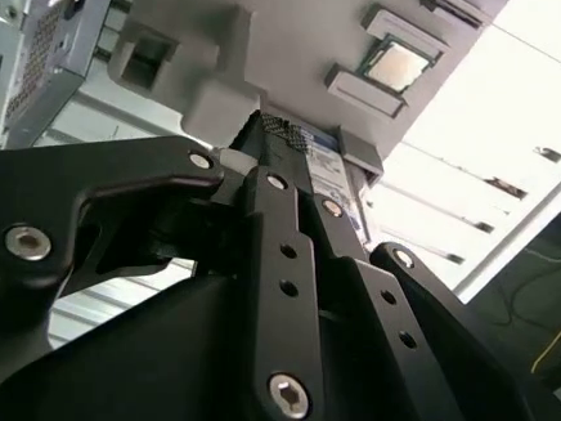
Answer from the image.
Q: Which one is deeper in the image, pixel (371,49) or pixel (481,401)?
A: pixel (371,49)
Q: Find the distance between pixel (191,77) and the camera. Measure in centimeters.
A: 35.7 centimeters
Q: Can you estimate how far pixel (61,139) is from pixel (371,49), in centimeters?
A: 24.8 centimeters
